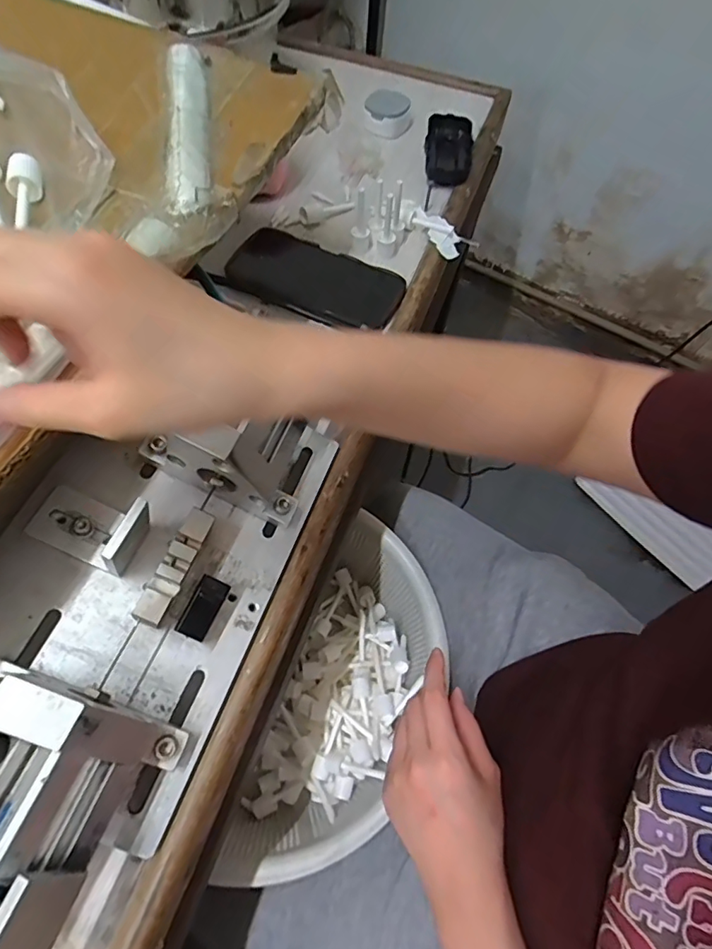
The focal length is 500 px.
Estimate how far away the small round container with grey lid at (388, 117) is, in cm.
62.8
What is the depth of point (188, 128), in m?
0.33
